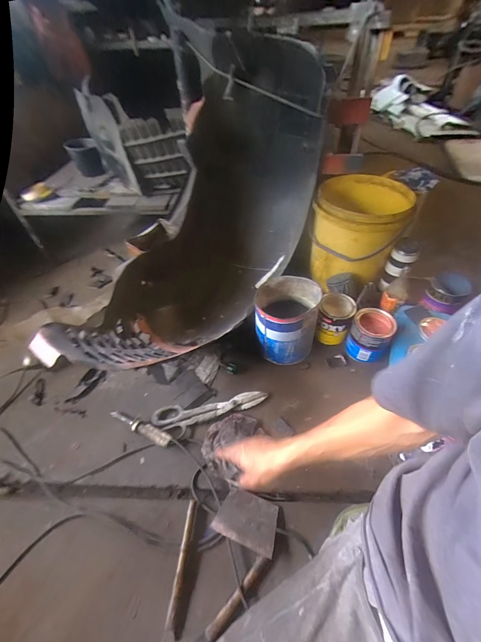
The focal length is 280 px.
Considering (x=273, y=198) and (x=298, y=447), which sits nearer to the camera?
(x=298, y=447)

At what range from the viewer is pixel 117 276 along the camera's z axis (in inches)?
28.90

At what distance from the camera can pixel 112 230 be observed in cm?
140.4

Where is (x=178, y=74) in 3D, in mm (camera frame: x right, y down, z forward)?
(-151, -605, 691)

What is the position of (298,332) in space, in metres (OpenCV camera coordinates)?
(0.145, 0.030, 0.701)

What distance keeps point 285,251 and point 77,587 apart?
975 millimetres

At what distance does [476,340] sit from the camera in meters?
0.192

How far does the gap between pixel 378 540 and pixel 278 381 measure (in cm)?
46.1

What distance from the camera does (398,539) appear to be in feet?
0.995

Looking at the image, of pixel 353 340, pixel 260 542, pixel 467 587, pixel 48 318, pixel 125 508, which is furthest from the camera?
pixel 48 318

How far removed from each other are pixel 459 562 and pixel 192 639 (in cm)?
45.8

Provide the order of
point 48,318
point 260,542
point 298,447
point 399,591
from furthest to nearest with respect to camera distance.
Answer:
point 48,318 → point 260,542 → point 298,447 → point 399,591

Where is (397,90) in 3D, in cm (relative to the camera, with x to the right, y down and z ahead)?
(116.9, -172.1, 210.0)

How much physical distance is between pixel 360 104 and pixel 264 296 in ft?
2.009

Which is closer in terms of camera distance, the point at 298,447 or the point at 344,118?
the point at 298,447

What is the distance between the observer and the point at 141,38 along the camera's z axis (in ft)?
6.026

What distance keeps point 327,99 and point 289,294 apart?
0.483 metres

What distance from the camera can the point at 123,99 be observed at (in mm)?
1951

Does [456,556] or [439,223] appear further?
[439,223]

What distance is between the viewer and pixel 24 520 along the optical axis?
22.57 inches

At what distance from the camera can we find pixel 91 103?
812 mm

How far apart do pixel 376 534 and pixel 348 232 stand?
27.22 inches

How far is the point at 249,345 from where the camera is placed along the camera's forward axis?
2.791 ft
